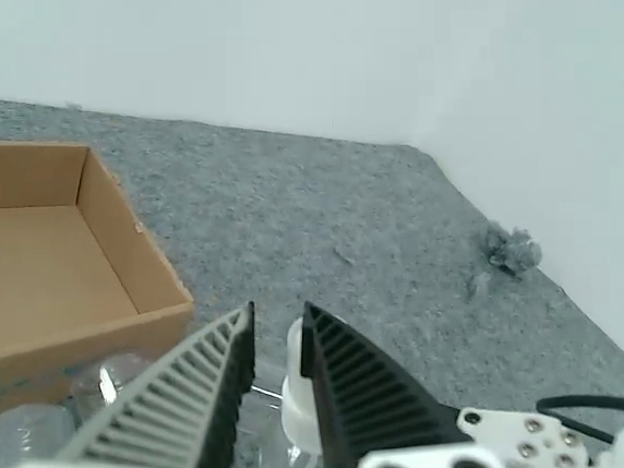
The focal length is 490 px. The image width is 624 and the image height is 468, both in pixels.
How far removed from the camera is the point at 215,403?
0.09 m

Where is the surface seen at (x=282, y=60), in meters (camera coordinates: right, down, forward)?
(-0.039, -0.225, 0.647)

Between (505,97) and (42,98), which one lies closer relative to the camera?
(42,98)

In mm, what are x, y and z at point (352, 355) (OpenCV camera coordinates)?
(9, 26, 108)

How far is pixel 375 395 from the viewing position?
9.3cm

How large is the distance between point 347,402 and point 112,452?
0.136 ft

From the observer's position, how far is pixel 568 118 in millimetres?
691

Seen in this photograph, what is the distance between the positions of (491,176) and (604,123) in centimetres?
17.3

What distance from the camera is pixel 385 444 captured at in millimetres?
84

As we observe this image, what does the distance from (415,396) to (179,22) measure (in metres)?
0.55

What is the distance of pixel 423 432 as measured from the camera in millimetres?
84

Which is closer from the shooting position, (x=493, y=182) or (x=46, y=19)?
(x=46, y=19)

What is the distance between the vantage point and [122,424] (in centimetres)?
8.2

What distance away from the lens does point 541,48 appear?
71.7 centimetres

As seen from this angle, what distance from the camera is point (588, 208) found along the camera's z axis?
2.219 feet

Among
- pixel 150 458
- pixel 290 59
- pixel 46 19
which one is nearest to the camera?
pixel 150 458

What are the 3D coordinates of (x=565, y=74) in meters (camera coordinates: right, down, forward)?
(0.348, -0.219, 0.690)

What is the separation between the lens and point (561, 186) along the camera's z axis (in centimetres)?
70.4

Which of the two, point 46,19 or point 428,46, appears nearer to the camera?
point 46,19

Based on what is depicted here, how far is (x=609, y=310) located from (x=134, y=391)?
2.292ft

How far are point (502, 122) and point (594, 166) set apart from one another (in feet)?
0.51

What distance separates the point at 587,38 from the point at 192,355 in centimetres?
73.7

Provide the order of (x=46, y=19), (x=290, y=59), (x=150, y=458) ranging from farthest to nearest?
(x=290, y=59) → (x=46, y=19) → (x=150, y=458)
